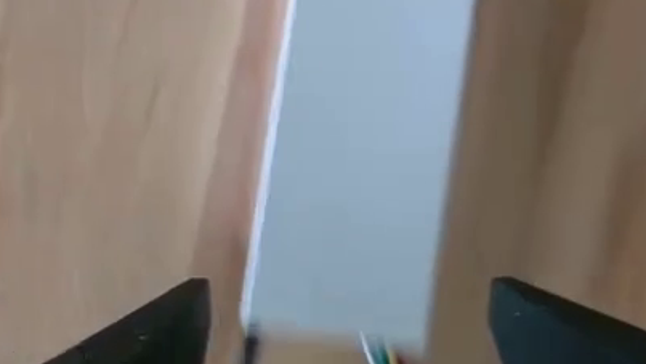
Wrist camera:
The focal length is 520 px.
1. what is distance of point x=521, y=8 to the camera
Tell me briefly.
Along the camera's viewing axis, point x=521, y=8 is 0.214 metres out.
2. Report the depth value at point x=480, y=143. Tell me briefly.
The distance between the lens and point x=480, y=143 is 0.208 metres.
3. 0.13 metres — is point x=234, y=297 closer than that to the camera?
no
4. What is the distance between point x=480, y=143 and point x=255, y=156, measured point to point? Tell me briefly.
distance from point x=480, y=143 to point x=255, y=156 is roughly 0.088 metres
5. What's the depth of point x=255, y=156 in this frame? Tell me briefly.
The range from the camera to point x=255, y=156 is 0.201 metres.
